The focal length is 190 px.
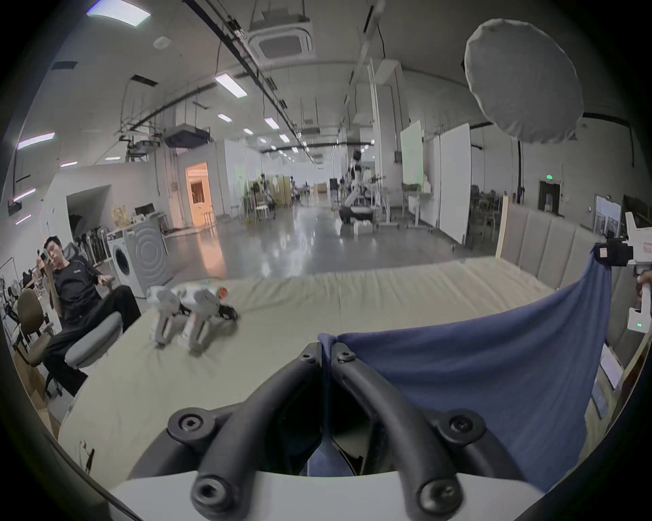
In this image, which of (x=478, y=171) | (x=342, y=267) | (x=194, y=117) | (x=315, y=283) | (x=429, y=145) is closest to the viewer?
(x=315, y=283)

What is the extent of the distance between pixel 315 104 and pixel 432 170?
5455 millimetres

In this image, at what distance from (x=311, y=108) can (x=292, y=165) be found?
2473 mm

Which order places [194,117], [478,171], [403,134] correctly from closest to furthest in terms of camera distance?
1. [403,134]
2. [194,117]
3. [478,171]

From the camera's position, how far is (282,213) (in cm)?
594.3

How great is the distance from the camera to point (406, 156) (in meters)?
3.576

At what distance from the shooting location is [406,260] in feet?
7.237

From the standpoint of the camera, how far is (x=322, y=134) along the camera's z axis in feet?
20.917

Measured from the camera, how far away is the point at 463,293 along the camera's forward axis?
0.652 meters

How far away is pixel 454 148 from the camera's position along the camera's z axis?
214.6 centimetres

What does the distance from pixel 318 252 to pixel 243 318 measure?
7.026 ft

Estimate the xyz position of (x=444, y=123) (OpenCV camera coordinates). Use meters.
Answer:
(4.269, -4.957, 4.912)

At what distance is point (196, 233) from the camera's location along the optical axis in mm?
4789

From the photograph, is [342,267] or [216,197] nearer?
[342,267]

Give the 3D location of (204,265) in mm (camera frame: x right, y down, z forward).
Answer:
(-1902, 65, 2625)

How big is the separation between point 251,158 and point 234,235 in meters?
3.882

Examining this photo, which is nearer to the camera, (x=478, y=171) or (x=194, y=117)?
(x=194, y=117)

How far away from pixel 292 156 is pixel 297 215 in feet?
8.980

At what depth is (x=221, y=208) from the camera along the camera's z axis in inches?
233.86

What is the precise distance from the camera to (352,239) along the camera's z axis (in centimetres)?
314.4

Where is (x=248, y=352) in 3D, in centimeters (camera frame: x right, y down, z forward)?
(-22.5, 26.5, 48.7)

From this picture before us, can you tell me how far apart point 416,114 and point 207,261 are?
24.076 feet
